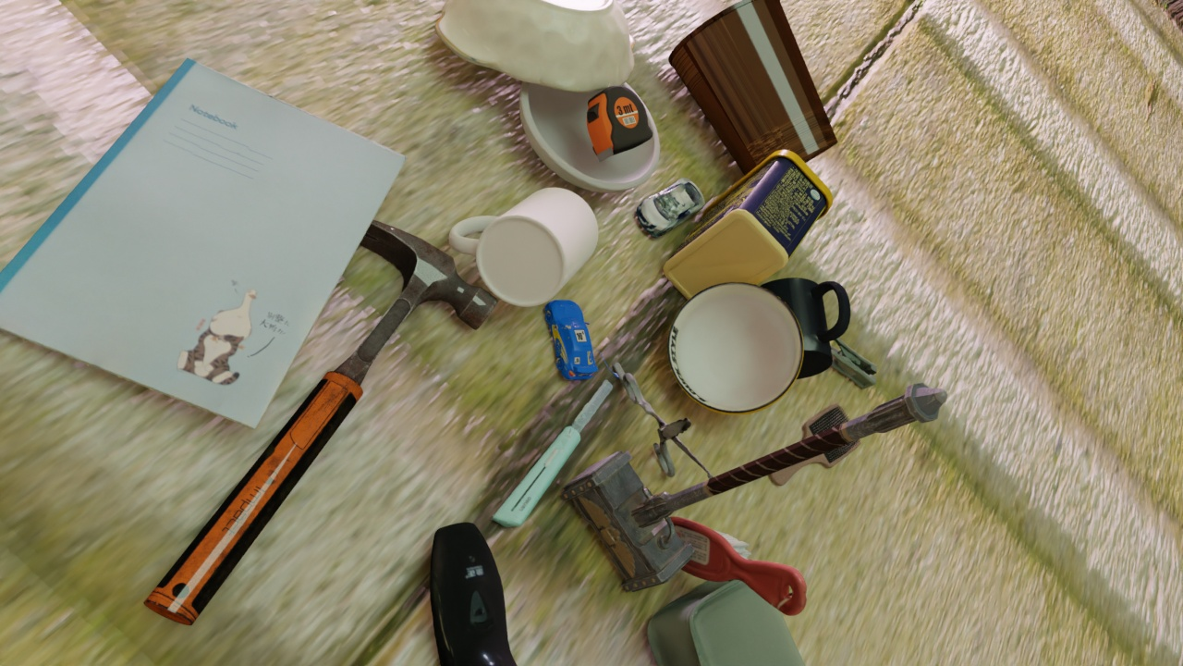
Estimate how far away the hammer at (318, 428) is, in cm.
57.5
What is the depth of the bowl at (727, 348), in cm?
76.4
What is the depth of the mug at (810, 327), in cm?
81.4
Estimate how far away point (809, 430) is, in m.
0.81
